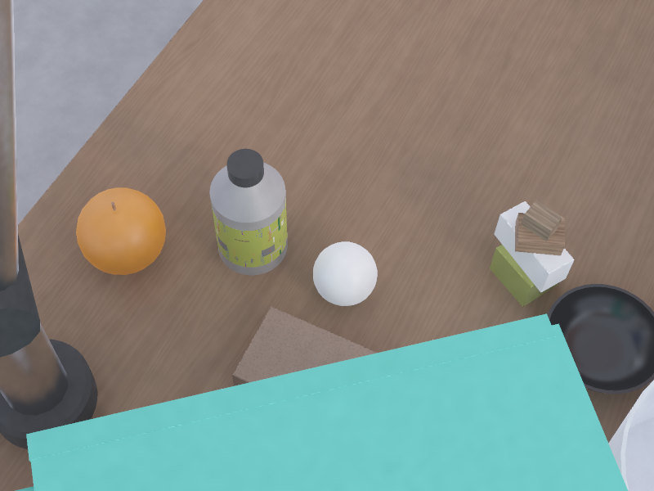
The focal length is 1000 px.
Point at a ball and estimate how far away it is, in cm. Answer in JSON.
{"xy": [345, 273], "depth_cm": 85.1}
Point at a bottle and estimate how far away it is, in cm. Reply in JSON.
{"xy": [249, 213], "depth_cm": 82.9}
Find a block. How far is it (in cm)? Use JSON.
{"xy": [541, 220], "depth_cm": 81.9}
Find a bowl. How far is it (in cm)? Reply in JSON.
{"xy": [607, 336], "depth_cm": 87.9}
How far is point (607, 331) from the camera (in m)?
0.882
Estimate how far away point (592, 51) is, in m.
1.054
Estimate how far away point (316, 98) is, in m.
1.016
